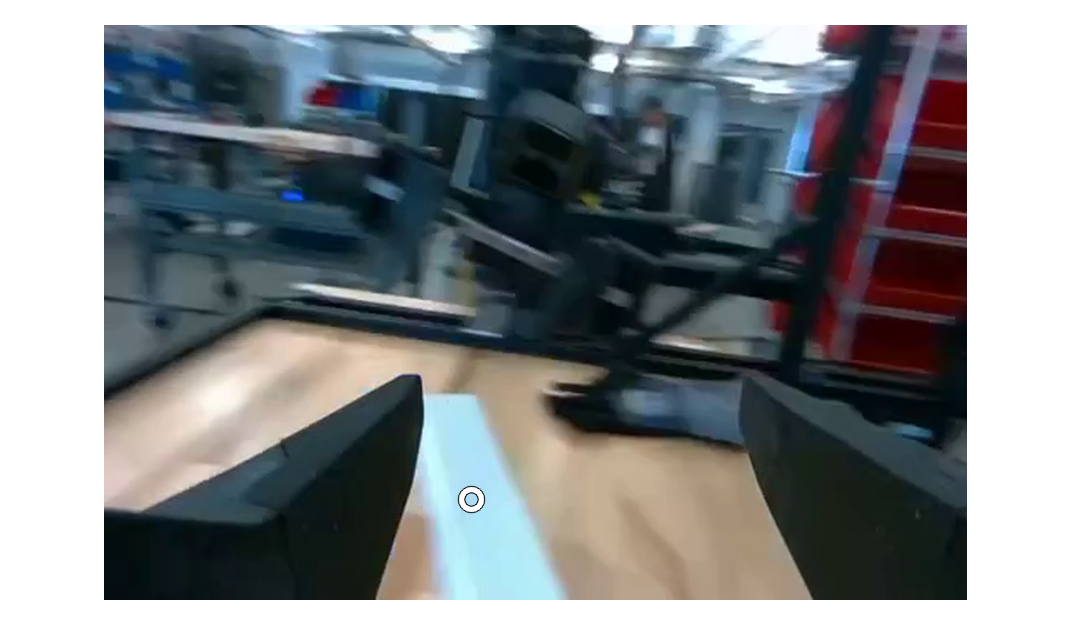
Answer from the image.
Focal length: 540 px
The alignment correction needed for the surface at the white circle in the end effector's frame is 6 cm left and 25 cm down.
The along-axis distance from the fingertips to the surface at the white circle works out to 27 cm.
